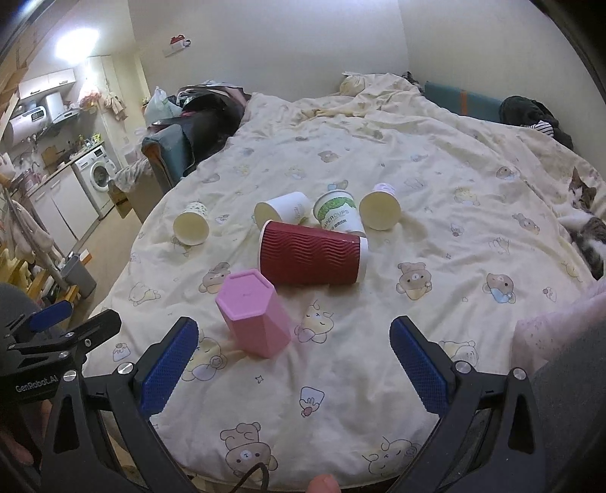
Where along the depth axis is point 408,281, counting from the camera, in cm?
I'd say 28.2 cm.

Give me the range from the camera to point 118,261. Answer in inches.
52.8 in or so.

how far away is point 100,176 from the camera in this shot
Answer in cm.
Estimated at 201.3 cm.

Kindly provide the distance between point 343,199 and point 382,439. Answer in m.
Straight line: 0.320 m.

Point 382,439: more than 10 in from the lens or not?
nope

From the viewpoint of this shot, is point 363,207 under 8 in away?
nope

